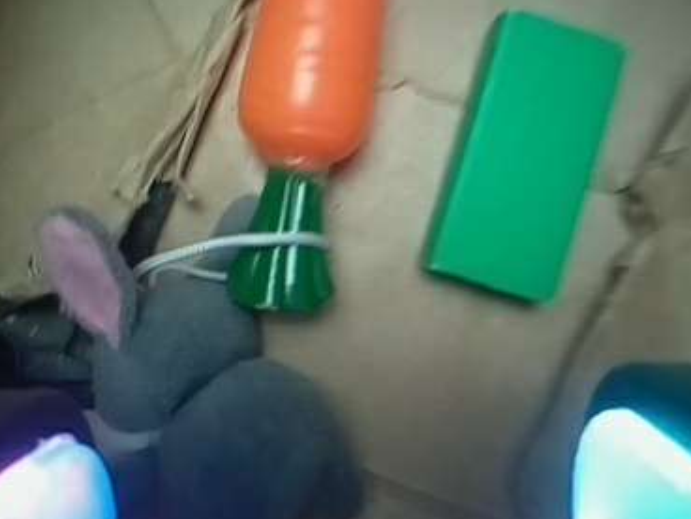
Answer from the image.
I want to know how far the gray animal @ (203,399) is from the camera. Report lengths in inches. Leave out the unit. 4.8
I want to know how far the green block @ (526,153) is from the camera. Report lengths in inches. Leave out the unit. 5.5
I want to know how far the spot at pixel (382,360) is from the camera. Report lengths in inches. Leave out the unit. 6.1
I want to know how far the spot at pixel (658,17) is from the camera. Report lengths in inches. Leave out the unit. 6.0
I want to know how far the spot at pixel (438,422) is from the camera. Report lengths in inches. Leave out the unit. 6.1
I want to know how far the spot at pixel (421,93) is from the camera. Report lengths in inches. Leave out the unit. 6.0
What's the depth to the spot at pixel (536,499) (inches)? Leave out the unit. 6.2
